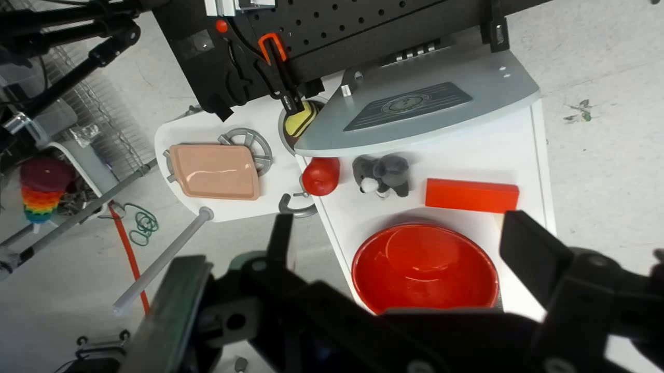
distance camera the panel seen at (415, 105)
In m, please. 0.408 metres.
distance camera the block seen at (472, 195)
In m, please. 0.399 metres.
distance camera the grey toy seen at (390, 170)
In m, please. 0.386 metres.
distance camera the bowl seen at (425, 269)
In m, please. 0.480 metres.
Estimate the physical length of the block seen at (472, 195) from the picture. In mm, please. 92 millimetres.
